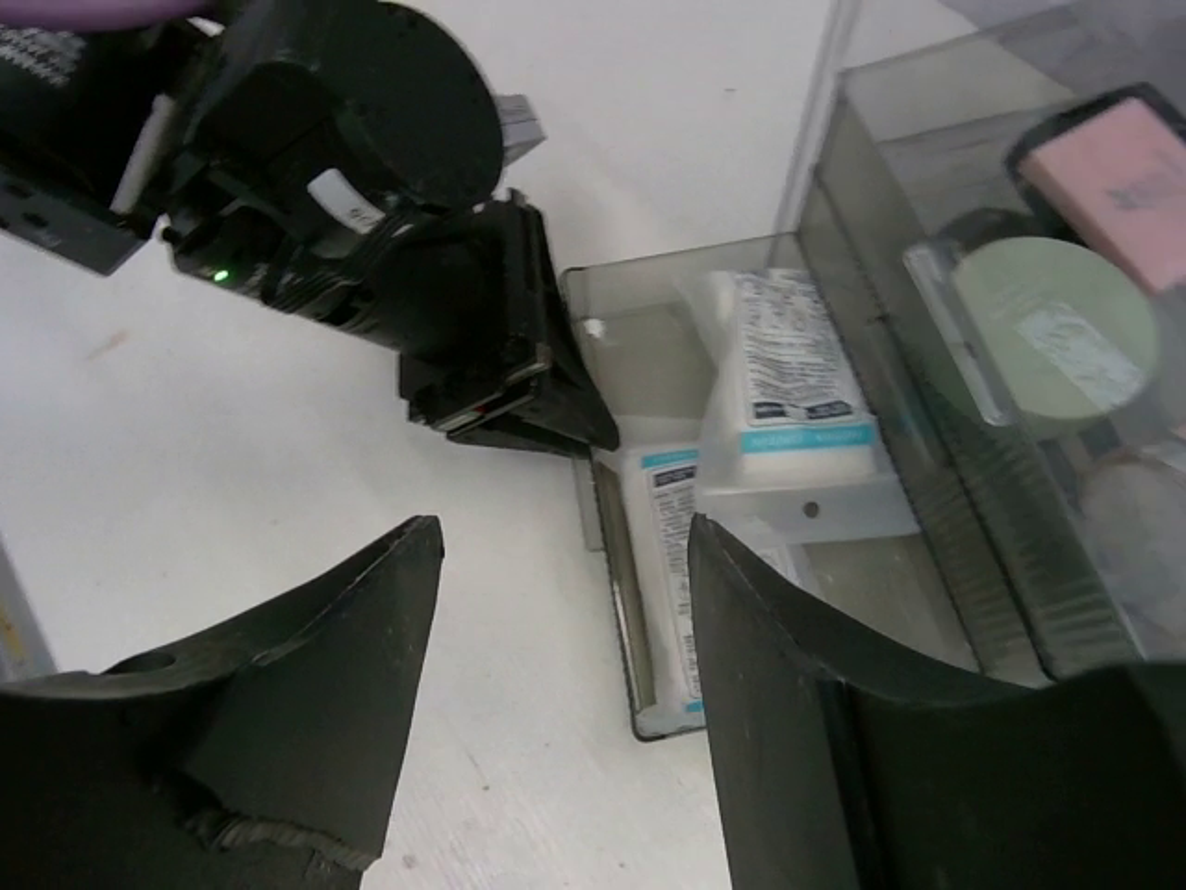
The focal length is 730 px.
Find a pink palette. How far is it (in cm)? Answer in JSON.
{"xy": [1122, 177], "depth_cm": 28.1}
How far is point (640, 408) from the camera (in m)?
0.416
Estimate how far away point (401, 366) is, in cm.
32.6
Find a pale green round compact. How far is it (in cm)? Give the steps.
Pixel: (1036, 327)
Edges: (1023, 237), (1110, 411)
Apparent size = sqrt((1110 - 1023)^2 + (411 - 237)^2) = 195 px
Real size: about 7.4 cm
Distance from the camera = focal length * real size / apparent size = 730 * 7.4 / 195 = 27.7 cm
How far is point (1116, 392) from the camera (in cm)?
26.0
